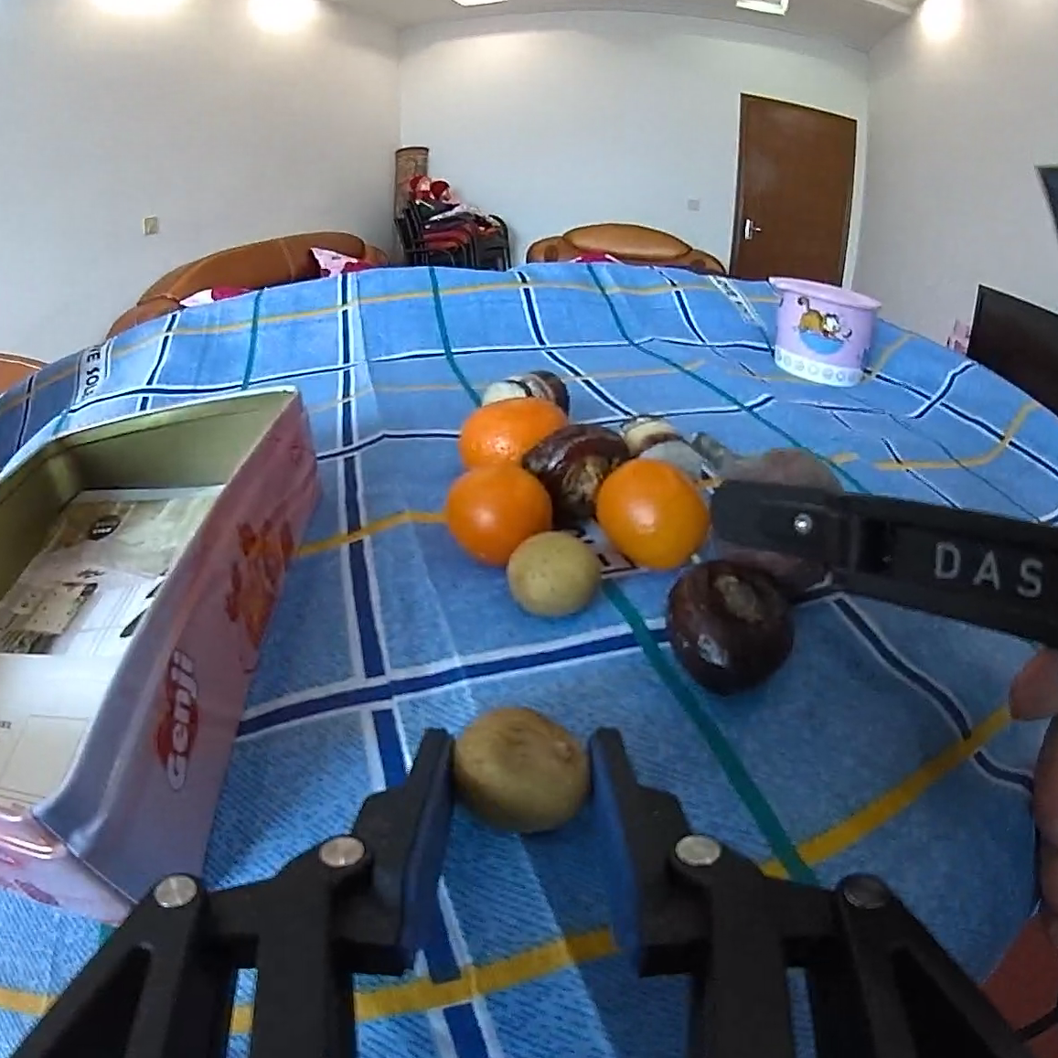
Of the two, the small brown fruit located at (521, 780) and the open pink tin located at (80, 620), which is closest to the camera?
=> small brown fruit
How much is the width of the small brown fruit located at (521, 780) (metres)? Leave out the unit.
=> 0.027
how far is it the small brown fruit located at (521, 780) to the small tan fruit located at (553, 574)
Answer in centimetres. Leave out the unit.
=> 7.1
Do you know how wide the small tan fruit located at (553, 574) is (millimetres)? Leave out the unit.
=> 28
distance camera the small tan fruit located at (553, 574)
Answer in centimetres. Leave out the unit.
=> 15.9
